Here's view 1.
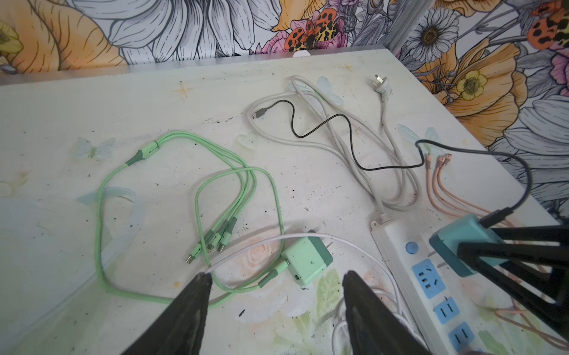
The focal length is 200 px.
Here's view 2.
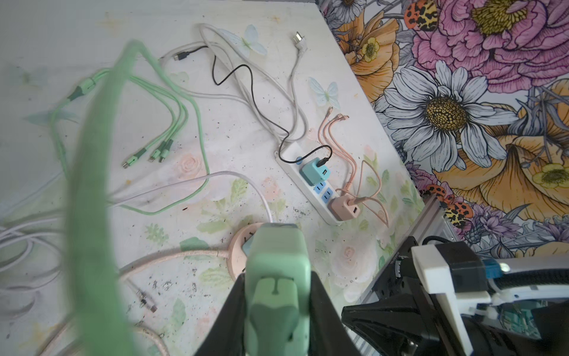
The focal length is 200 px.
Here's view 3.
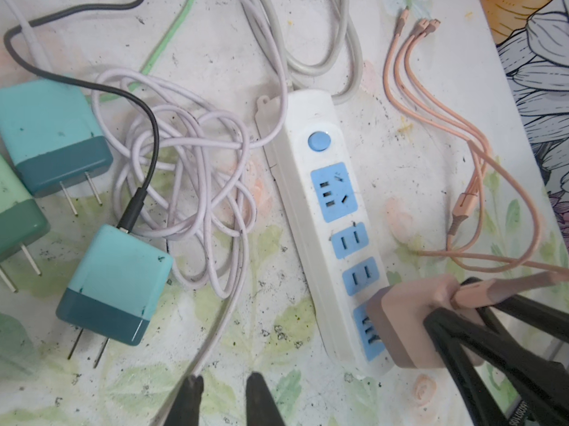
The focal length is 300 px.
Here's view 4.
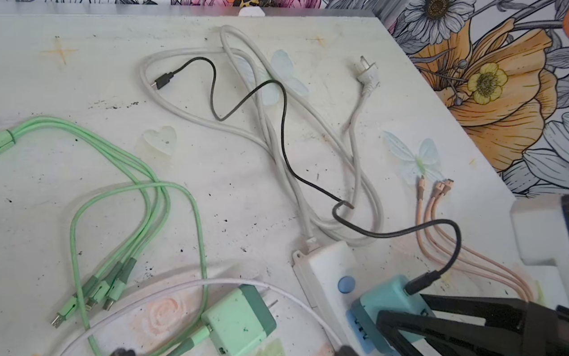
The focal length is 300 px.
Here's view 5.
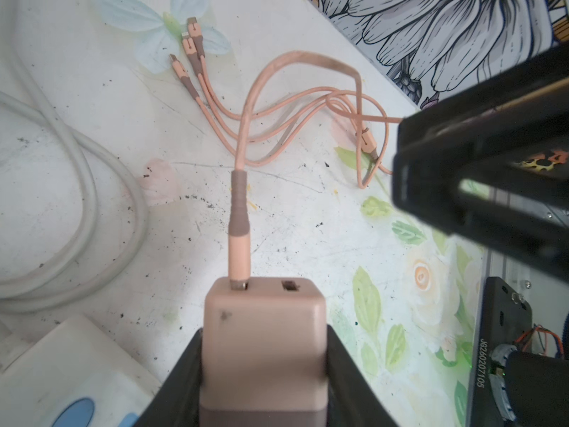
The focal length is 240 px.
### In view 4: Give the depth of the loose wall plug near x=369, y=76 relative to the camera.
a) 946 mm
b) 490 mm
b

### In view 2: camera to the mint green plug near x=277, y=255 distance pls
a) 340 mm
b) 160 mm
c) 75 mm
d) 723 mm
c

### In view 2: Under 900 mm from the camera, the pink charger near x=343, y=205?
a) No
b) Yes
b

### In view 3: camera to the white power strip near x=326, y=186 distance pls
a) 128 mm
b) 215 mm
b

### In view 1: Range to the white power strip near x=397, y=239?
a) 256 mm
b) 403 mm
a

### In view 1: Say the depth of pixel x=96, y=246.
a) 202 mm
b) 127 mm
a

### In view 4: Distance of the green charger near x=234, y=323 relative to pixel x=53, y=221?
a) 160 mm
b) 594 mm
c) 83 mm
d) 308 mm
a

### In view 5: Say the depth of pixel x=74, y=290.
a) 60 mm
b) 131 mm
b

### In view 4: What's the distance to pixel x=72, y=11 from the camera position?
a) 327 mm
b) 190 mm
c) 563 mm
a

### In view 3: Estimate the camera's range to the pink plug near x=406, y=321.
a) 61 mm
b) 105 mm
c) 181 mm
c

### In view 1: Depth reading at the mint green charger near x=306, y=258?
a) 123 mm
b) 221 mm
b

